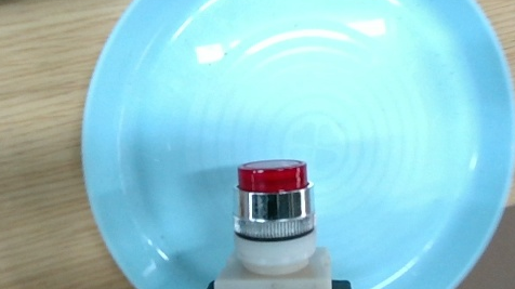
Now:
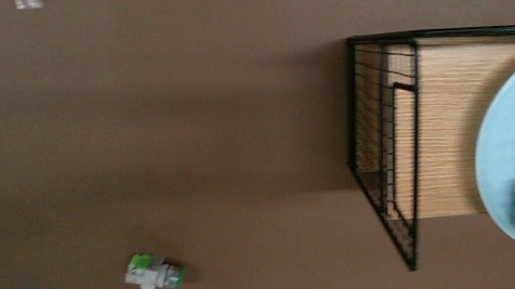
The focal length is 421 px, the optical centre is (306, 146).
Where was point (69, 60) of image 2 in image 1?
out of view
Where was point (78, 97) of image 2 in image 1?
out of view
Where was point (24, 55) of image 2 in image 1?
out of view
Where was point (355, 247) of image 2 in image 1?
out of view
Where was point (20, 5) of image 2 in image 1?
out of view
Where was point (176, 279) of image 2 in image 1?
out of view
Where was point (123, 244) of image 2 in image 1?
out of view
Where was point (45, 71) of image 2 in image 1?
out of view
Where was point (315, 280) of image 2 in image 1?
out of view
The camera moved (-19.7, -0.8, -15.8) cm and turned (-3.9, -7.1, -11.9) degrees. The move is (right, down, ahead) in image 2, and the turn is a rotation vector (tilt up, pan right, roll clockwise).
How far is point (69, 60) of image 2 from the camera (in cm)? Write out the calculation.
In image 1: out of view, so can't triangulate
Depth ≈ 46.8 cm
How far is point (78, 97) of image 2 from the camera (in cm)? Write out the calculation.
In image 1: out of view, so can't triangulate
Depth ≈ 47.9 cm
